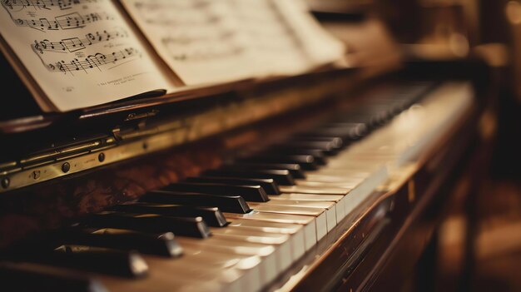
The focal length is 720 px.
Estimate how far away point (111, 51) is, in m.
0.502
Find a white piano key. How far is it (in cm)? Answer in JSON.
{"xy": [240, 249], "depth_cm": 42.0}
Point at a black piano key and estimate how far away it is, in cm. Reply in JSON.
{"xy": [89, 259], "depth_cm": 40.5}
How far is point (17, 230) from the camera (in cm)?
45.5
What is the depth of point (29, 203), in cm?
46.4
